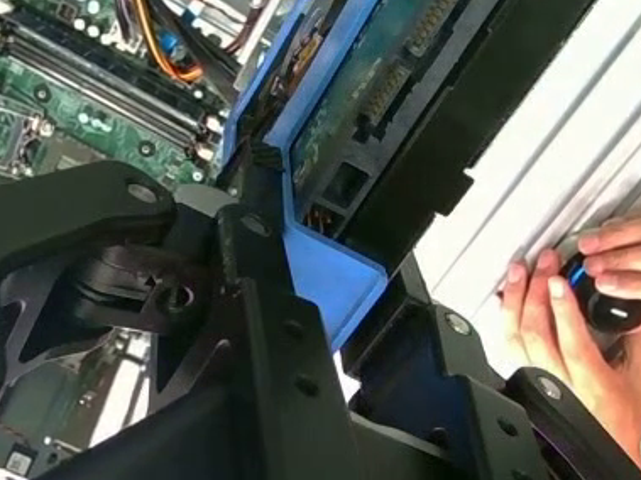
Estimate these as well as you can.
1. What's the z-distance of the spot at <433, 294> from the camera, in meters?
0.527 m
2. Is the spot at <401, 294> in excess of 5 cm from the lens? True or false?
true
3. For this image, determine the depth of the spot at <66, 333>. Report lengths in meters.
0.100 m
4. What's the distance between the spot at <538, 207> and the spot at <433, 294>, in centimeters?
10.1 cm
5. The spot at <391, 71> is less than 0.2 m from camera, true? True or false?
true
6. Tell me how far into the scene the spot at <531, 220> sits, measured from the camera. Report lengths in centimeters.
49.9 cm
